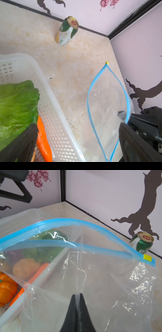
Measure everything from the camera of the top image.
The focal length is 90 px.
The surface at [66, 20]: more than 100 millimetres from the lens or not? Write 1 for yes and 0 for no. 1
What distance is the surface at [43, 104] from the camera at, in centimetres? It's 24.7 centimetres away.
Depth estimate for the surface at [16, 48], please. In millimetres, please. Roughly 299 millimetres from the viewpoint.
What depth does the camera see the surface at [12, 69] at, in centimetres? It's 21.9 centimetres away.
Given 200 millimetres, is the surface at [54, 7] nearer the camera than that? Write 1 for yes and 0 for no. 0
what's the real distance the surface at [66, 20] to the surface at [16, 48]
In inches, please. Estimated: 8.1 inches.
